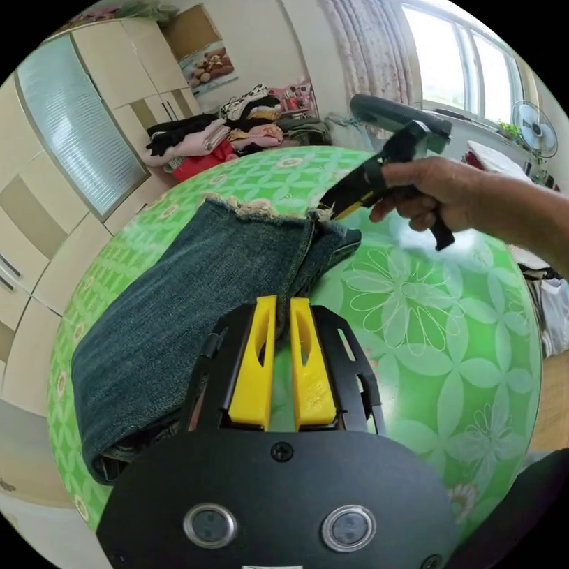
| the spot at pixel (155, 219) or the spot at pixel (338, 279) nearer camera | spot at pixel (338, 279) |
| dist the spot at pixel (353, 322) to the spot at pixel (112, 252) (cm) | 84.6 |
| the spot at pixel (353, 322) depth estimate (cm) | 23.0 |
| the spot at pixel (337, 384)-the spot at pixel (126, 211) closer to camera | spot at pixel (337, 384) |
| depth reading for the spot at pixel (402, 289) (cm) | 24.2 |
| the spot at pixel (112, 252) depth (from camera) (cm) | 57.4 |
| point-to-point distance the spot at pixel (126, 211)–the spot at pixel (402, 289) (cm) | 142.4 |
